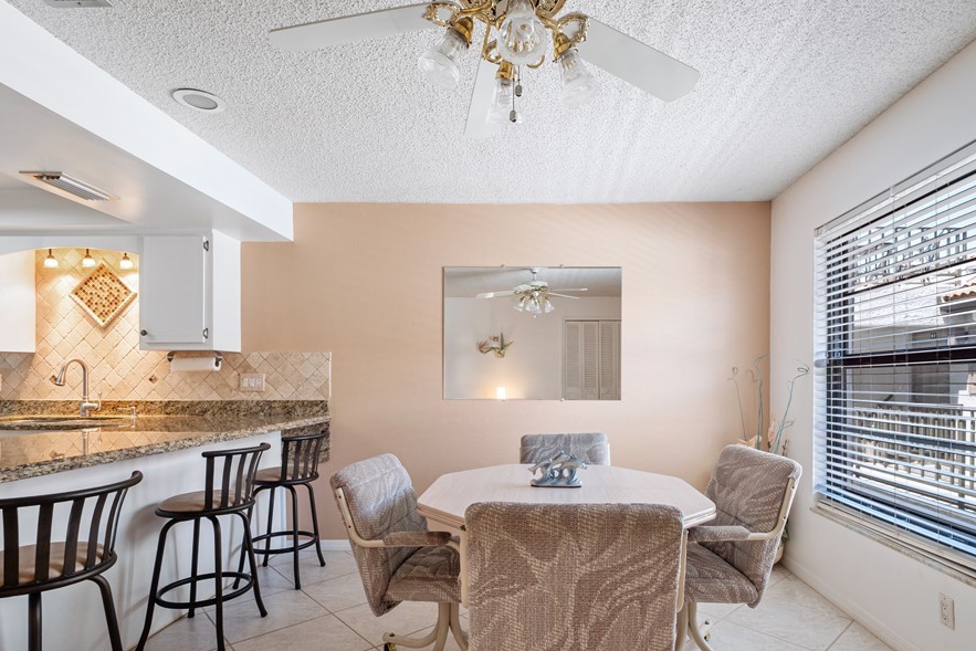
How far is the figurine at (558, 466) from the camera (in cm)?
219.7
